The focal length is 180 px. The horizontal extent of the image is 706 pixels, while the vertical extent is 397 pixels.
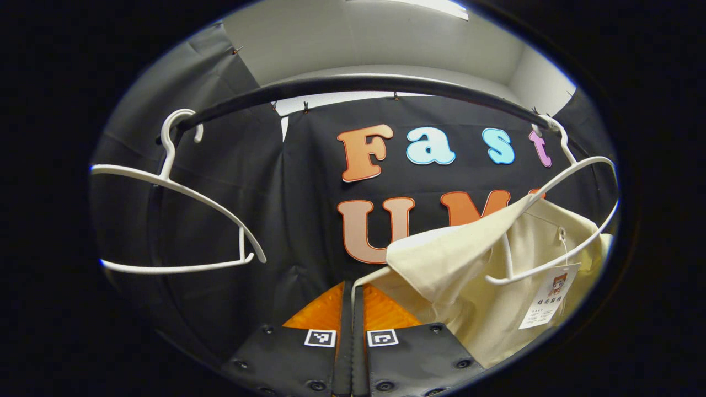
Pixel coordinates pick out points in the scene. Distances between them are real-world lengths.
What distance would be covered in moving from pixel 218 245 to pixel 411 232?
25.44 inches

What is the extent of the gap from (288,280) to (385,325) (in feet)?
2.30

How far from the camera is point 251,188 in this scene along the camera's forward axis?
58.2 cm

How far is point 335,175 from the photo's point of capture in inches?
29.72

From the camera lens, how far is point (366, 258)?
0.65 m

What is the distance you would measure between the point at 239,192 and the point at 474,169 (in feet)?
3.05

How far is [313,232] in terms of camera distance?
73.5cm

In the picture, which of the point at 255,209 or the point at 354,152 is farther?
the point at 354,152

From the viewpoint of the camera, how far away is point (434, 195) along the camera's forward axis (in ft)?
2.06

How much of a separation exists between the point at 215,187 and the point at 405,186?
667mm

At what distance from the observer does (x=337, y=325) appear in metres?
0.08

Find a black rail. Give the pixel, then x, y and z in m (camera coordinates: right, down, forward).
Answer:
[358,84], at (0.005, -0.091, 0.097)

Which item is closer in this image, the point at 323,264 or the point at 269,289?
the point at 269,289

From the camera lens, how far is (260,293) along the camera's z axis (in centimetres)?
50.4

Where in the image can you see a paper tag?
[546,303]

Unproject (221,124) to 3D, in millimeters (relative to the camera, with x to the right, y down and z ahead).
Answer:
(-421, -279, 401)

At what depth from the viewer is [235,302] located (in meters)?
0.39

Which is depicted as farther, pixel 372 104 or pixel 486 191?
pixel 372 104

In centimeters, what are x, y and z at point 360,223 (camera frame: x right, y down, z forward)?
(3.3, 10.0, 67.6)

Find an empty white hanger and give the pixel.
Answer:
[182, 220]

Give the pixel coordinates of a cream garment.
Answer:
(474, 270)
